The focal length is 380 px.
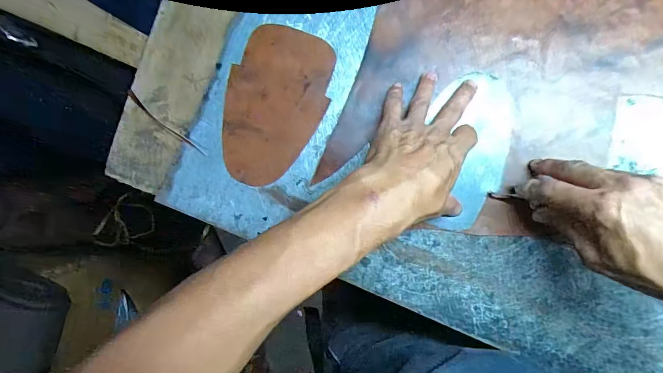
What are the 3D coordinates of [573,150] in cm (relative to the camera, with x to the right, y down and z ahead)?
(23.4, -3.5, 36.3)

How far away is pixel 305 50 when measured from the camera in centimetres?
38.6

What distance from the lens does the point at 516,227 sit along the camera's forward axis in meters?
0.368

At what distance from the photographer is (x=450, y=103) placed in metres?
0.349

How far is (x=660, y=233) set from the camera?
0.825 ft

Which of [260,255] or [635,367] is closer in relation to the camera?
[260,255]

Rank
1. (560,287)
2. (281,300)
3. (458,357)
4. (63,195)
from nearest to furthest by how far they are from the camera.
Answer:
(281,300)
(63,195)
(458,357)
(560,287)

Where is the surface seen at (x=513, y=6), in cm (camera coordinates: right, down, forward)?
(17.7, -17.6, 36.6)

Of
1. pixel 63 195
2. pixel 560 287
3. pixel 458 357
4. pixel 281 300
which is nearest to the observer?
pixel 281 300

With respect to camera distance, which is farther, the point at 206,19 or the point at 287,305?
the point at 206,19

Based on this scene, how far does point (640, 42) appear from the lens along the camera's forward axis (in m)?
0.351

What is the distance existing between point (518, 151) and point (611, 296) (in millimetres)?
161

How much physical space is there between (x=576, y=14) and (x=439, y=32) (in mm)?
128

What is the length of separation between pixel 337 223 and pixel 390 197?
41mm

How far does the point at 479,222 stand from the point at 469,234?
0.016 meters

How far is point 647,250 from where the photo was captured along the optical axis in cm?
25.1

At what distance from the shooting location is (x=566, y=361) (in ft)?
1.170

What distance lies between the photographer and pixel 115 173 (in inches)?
16.49

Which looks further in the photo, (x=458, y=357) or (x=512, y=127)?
(x=512, y=127)

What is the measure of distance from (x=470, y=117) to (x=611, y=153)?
136 millimetres

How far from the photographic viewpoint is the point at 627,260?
261mm

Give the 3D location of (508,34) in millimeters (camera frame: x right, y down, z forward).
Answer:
(173, -149, 366)

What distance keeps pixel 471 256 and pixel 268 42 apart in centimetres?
30.0
